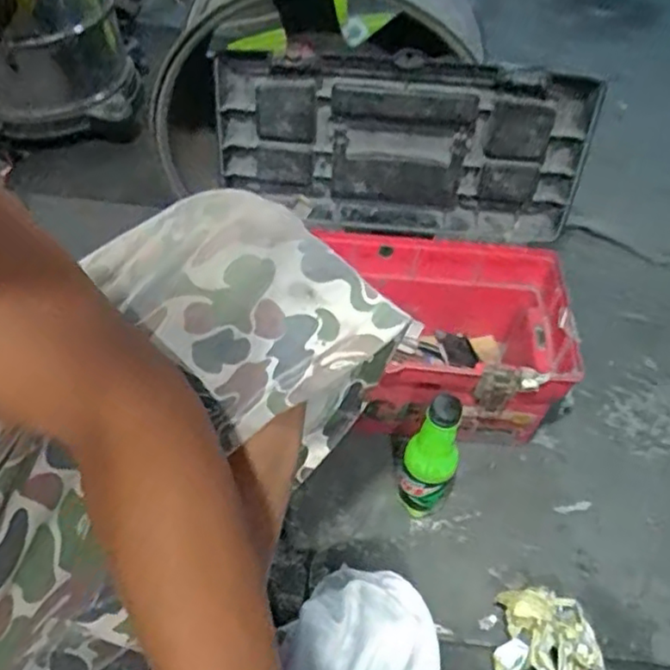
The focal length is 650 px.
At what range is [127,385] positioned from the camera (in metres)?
0.29

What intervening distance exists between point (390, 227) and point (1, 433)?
0.60 m

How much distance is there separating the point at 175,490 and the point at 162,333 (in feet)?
0.36

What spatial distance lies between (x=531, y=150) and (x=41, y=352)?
659 millimetres

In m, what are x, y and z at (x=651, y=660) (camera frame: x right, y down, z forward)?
(0.327, 0.337, 0.674)

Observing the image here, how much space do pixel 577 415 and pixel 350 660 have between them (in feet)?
1.57

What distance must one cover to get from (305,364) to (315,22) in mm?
606

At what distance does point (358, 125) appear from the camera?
0.76 meters

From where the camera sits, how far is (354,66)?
733 mm

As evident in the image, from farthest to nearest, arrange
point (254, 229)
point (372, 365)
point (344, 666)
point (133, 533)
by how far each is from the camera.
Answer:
point (344, 666) > point (372, 365) > point (254, 229) > point (133, 533)

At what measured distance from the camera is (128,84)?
1.23 metres

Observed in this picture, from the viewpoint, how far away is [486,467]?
80.8 cm

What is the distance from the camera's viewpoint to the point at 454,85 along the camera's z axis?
75.1cm

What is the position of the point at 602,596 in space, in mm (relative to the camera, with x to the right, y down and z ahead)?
(292, 285, 713)

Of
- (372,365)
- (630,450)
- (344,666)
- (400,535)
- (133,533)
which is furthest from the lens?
(630,450)

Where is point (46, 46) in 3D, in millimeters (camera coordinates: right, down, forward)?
(-501, -501, 1132)

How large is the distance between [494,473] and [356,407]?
1.219 ft

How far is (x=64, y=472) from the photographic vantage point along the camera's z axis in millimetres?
356

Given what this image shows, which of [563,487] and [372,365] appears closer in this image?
[372,365]

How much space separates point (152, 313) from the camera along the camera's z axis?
372 mm

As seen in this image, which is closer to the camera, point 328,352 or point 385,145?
point 328,352

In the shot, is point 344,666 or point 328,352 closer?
point 328,352

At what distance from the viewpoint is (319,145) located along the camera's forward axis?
80.0cm
